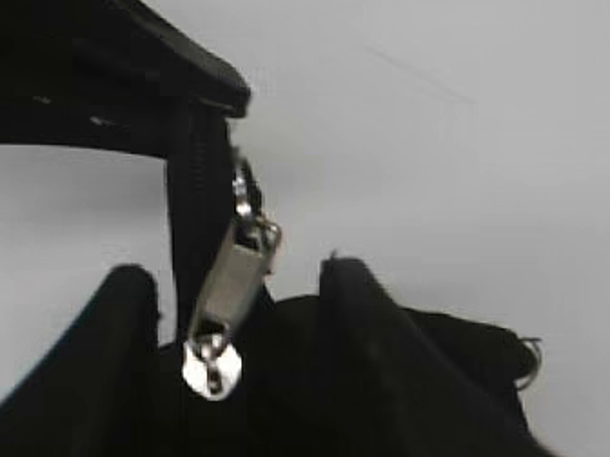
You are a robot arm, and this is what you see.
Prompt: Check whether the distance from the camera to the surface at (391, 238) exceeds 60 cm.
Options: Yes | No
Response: No

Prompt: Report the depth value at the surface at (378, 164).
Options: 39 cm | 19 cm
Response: 39 cm

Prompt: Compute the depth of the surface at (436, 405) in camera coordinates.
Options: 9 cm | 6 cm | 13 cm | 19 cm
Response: 9 cm

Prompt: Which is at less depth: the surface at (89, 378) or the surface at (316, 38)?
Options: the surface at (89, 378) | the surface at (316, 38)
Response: the surface at (89, 378)

